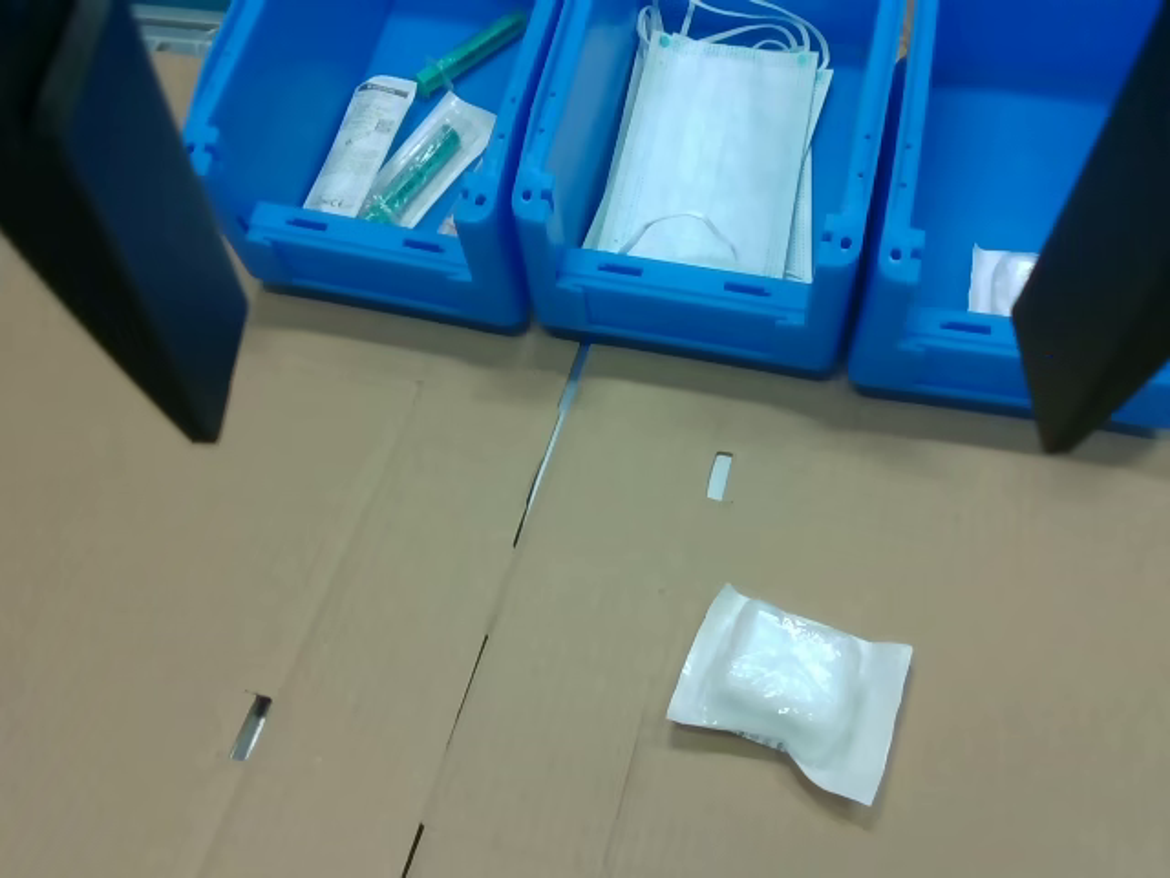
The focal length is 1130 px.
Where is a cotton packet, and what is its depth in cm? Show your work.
Position in the image: (790, 695)
Edges: (686, 658), (894, 728)
Size in pixels = √((894 − 686)² + (728 − 658)²) = 219 px
True size ≈ 8.5 cm
Depth = focal length × true size / size in pixels = 1130 × 8.5 / 219 = 43.9 cm
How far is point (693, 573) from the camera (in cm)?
49.9
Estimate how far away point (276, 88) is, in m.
0.58
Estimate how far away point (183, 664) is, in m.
0.48
